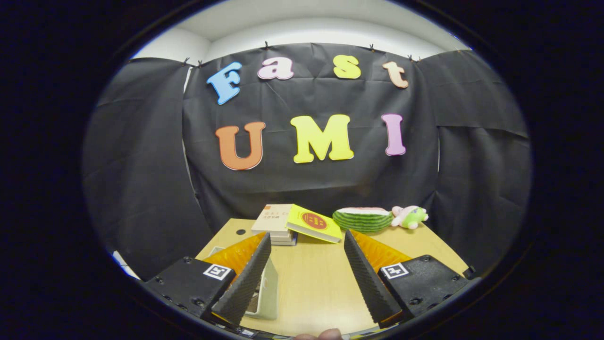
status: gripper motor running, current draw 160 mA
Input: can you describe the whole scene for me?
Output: two black and orange gripper jaws reach over a light wooden table that has some books, one with a bright yellow cover, and a green striped item next to a small pink, white and green toy. behind the table is a black cloth backdrop with big colourful letters spelling "fast umi". the edges of the view are dark because of the round fisheye lens.
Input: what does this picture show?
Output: a fisheye view past two gripper jaws of a wooden table with books and a green plush-looking item, with colourful letters on a black curtain behind.
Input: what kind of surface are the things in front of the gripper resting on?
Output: a light wooden table
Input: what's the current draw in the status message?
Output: 160 mA
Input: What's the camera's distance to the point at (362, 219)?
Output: About 63.1 cm.
